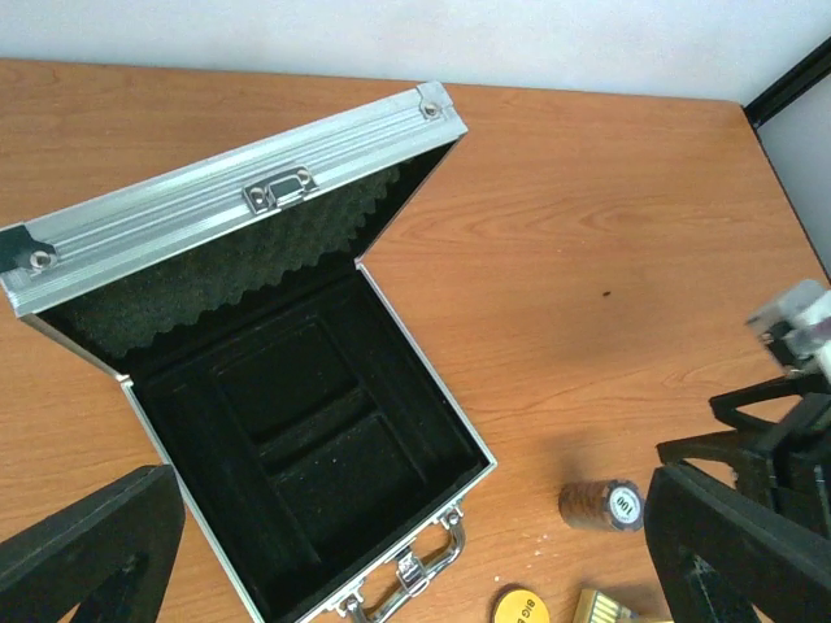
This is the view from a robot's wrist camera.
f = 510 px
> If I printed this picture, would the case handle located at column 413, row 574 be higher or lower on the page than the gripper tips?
lower
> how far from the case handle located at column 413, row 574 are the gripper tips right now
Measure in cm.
32.3
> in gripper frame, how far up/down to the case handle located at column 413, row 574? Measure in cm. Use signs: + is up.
-26.2
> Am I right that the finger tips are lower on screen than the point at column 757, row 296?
yes
